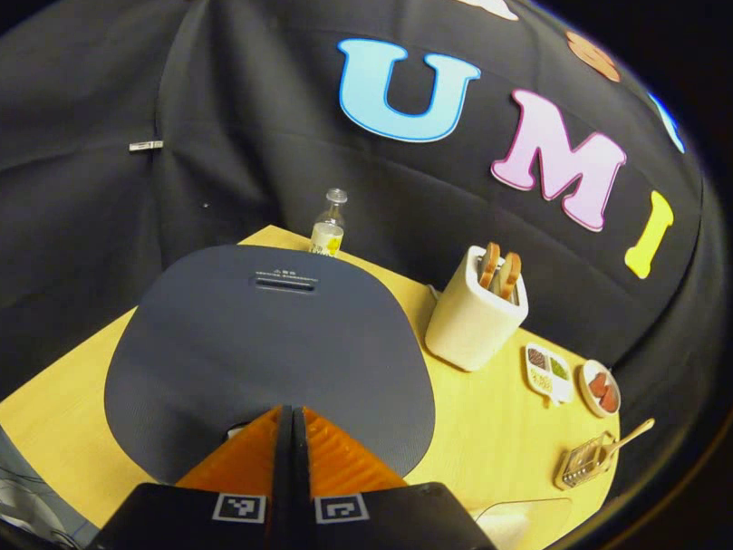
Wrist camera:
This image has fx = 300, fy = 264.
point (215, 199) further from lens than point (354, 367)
Yes.
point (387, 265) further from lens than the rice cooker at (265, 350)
Yes.
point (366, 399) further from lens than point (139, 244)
No.
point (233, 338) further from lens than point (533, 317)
No.
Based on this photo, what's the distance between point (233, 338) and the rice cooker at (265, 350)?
Roughly 2.2cm in a straight line.
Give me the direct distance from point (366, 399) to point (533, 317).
My estimate is 77.5cm.
